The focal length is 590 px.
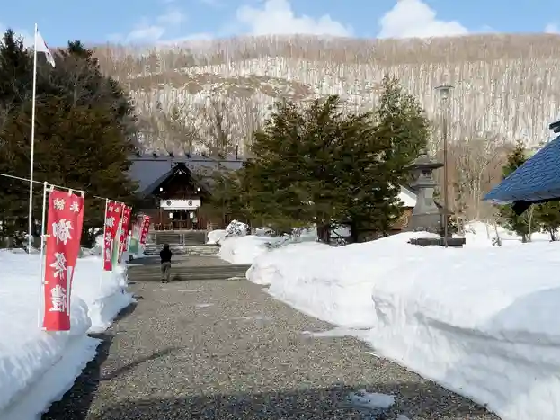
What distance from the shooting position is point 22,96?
38.0 metres

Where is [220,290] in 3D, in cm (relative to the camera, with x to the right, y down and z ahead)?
(-164, 221, 1630)

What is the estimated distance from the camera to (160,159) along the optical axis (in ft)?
187

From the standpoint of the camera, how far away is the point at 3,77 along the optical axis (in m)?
38.5

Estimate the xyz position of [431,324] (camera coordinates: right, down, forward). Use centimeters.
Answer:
(176, 133, 682)

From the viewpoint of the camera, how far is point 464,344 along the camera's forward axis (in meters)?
6.08

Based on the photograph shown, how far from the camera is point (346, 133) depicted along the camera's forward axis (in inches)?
787

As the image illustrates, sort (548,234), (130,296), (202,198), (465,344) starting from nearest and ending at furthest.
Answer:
(465,344)
(130,296)
(548,234)
(202,198)

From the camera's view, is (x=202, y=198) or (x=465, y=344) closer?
(x=465, y=344)

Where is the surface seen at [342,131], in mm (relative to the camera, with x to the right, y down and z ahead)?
(2128, -2682, 20119)

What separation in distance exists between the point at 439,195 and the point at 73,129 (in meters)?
32.0

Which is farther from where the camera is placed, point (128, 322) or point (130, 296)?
point (130, 296)

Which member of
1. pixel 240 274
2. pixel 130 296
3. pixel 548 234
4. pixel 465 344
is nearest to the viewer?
pixel 465 344

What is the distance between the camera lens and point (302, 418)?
5.04 metres

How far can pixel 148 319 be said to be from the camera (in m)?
11.1

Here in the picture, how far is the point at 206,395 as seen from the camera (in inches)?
229

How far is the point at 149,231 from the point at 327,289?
1380 inches

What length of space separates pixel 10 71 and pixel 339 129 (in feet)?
91.2

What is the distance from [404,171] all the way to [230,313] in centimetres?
1159

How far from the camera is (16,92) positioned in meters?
37.8

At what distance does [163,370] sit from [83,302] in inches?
126

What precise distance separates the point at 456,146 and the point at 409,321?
6532 cm

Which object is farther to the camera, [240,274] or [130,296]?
[240,274]
